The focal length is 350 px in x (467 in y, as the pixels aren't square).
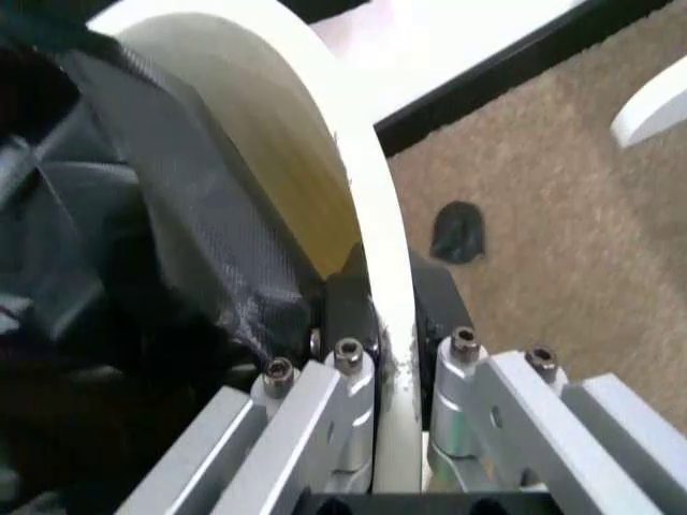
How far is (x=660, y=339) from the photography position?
320 millimetres

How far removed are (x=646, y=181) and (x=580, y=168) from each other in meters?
0.060

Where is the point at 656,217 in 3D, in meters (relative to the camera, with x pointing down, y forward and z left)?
(-0.032, 0.348, -0.321)

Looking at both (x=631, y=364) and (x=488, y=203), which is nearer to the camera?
(x=631, y=364)

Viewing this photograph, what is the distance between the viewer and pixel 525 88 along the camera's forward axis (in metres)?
0.435

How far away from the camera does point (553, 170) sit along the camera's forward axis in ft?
1.306

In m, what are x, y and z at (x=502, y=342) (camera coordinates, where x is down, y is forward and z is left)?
(0.065, 0.368, -0.174)

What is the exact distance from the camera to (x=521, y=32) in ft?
1.279

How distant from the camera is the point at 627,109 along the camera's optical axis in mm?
367

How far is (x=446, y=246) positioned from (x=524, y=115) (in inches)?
6.19

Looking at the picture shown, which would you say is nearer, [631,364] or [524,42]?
[631,364]

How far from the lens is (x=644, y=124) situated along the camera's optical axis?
35.7cm

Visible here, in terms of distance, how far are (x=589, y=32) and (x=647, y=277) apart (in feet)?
0.735

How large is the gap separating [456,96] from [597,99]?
0.158 m

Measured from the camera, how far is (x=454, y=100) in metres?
0.435

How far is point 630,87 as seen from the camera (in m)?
0.392

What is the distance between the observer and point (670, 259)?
0.334m

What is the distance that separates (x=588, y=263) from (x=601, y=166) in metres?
0.087

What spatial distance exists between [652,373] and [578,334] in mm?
60

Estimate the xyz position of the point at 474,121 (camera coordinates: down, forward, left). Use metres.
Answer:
(-0.133, 0.448, -0.176)
